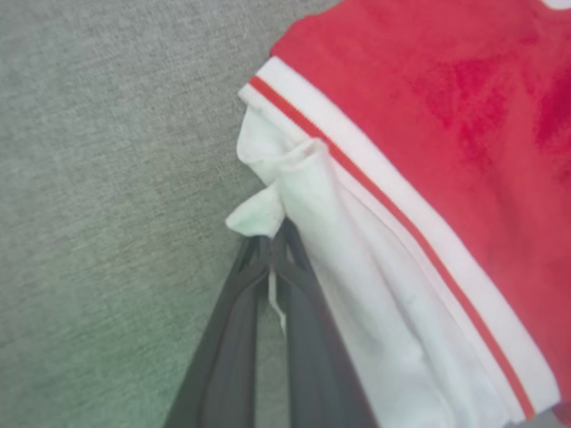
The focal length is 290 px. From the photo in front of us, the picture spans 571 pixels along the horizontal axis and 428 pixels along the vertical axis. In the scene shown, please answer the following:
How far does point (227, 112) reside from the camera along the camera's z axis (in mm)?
97

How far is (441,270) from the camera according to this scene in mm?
104

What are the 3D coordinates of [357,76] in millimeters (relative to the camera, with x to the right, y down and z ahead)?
(26, -49, 102)

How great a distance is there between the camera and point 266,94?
9.7 cm

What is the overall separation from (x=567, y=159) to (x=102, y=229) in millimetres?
174

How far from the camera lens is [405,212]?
0.103 metres

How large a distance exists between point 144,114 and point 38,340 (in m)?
0.079

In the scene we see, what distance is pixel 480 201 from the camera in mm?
107

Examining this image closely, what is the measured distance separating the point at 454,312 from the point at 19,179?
15.3 centimetres

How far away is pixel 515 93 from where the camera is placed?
0.109m

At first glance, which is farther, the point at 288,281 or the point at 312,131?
the point at 312,131

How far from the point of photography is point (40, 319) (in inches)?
3.45

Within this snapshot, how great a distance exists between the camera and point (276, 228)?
9.2 cm

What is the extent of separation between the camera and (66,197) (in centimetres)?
8.9

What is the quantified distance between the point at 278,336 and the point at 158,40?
4.25 inches

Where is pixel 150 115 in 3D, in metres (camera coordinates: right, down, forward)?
(-0.044, -0.032, 0.093)

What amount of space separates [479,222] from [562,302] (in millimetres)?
48

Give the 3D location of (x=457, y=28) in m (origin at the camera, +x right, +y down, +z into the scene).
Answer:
(0.067, -0.073, 0.108)

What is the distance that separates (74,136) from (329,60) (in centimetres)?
8.9
